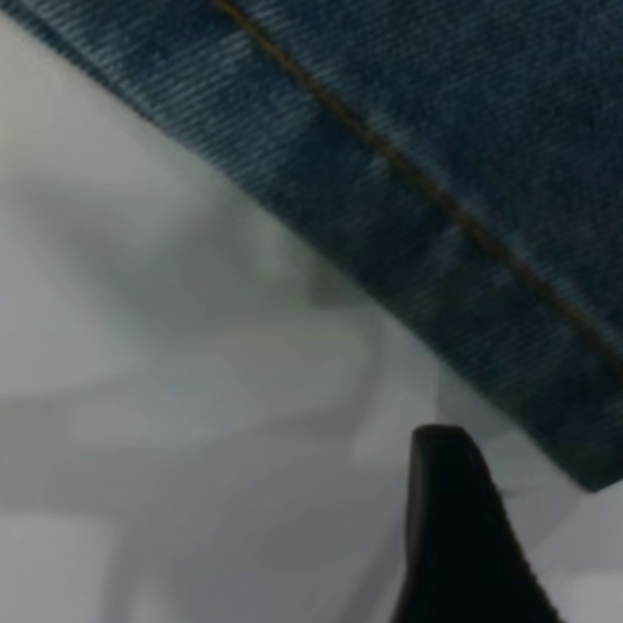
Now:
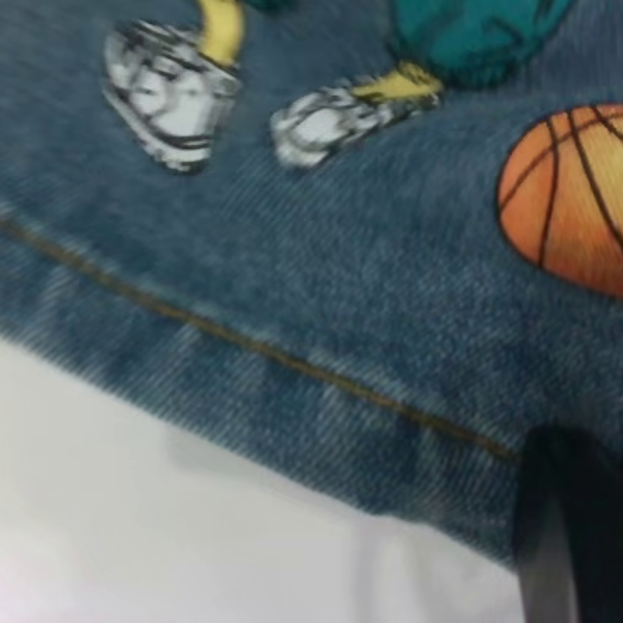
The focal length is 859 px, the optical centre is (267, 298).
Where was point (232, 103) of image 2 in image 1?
out of view
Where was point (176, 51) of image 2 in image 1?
out of view
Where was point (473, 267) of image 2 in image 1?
[572, 54]
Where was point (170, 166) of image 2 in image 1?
out of view
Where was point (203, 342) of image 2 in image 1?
[250, 64]
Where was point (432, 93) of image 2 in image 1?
out of view
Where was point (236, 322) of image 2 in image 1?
[295, 51]
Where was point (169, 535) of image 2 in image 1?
[114, 317]
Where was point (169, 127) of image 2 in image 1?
out of view
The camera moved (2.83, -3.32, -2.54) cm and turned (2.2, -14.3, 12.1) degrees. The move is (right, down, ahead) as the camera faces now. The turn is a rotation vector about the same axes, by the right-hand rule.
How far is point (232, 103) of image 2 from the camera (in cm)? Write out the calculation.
Same point in image 1: out of view, so can't triangulate
Depth: about 12.8 cm
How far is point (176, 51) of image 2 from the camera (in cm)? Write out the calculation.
Same point in image 1: out of view, so can't triangulate
Depth: about 12.7 cm
